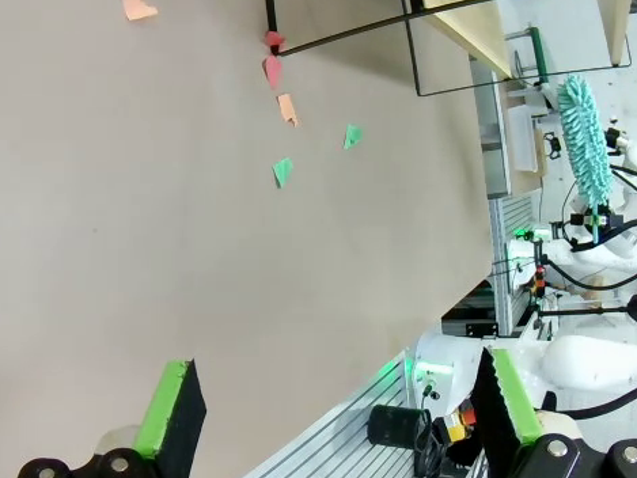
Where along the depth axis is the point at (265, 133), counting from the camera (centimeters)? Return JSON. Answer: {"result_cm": 44.7}
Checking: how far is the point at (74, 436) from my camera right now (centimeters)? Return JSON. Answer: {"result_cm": 26.6}
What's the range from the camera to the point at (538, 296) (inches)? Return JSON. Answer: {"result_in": 92.0}
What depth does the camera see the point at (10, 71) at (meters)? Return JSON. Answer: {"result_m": 0.241}
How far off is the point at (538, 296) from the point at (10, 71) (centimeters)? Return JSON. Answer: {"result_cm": 250.3}
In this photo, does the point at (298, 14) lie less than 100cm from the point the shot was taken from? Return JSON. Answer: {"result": true}
